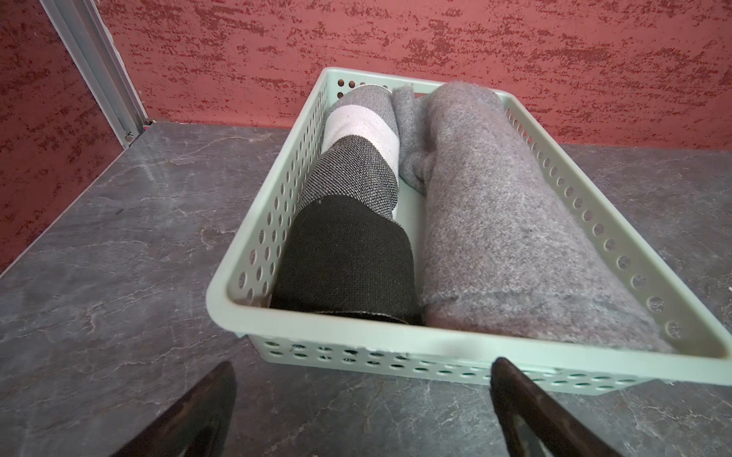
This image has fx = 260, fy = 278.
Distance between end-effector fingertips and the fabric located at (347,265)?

It's 6.3 cm.

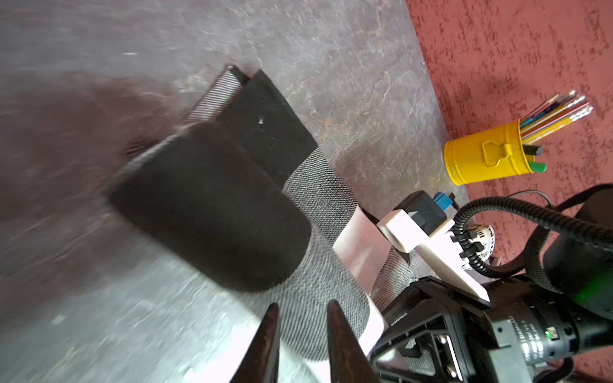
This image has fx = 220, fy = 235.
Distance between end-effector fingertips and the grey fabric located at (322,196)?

It's 14.1 cm.

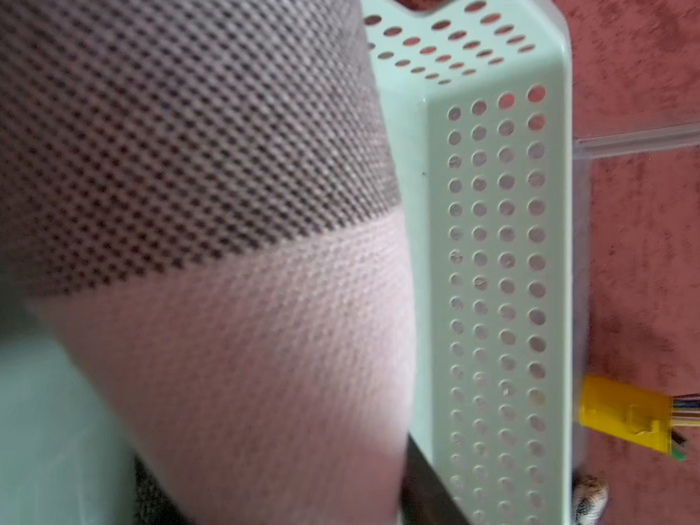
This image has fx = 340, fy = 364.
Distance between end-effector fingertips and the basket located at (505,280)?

It's 14.1 cm.

